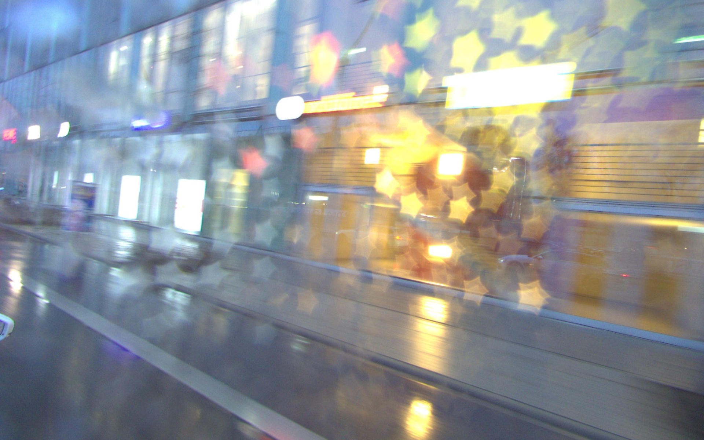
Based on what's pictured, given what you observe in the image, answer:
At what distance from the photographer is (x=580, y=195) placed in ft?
23.9

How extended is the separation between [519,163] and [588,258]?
231cm

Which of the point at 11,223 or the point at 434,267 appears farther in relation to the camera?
the point at 11,223

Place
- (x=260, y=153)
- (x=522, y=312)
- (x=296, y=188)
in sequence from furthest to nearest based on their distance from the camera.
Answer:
1. (x=260, y=153)
2. (x=296, y=188)
3. (x=522, y=312)

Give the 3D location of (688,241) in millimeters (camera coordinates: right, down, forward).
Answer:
(5910, 201, 6382)

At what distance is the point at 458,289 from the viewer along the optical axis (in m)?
8.52

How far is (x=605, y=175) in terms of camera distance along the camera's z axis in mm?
7047

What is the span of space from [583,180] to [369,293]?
5.48 m

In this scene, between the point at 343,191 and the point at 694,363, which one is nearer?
the point at 694,363

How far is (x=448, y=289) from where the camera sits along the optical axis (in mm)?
8649

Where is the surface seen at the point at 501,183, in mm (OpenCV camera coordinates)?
(3275, -982, 8029)

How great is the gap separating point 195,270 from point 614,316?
8998mm

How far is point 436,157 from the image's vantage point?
12.0m

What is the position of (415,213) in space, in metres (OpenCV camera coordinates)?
(1.70, -0.44, 9.93)

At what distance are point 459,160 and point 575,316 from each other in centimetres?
405

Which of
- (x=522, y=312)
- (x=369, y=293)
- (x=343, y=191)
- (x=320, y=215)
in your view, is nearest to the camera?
(x=522, y=312)

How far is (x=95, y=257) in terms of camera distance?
904 centimetres

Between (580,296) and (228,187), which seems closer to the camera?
(580,296)

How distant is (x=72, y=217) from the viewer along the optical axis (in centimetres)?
1155

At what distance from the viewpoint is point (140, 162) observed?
55.2ft

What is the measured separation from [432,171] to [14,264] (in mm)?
10768

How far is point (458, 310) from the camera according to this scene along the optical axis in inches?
289

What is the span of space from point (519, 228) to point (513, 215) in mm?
322
